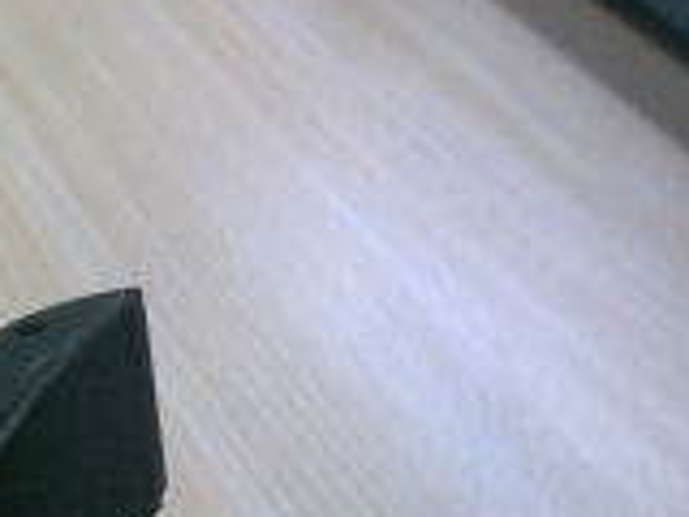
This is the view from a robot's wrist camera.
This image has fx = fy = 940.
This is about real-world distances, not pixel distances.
The vector from pixel (570, 170) to pixel (402, 312) has a length of 0.04 m.
From where the picture was taken, pixel (75, 6) is about 0.22 m away.
Between pixel (27, 101) and pixel (570, 170), the object deeper in the scene is pixel (27, 101).
Between pixel (389, 398) and pixel (53, 208), the greater distance from the camera belongs to pixel (53, 208).
By my estimate, pixel (652, 441) is 0.14 m from the camera.
Pixel (402, 312) appears at a camera distance of 0.16 m.
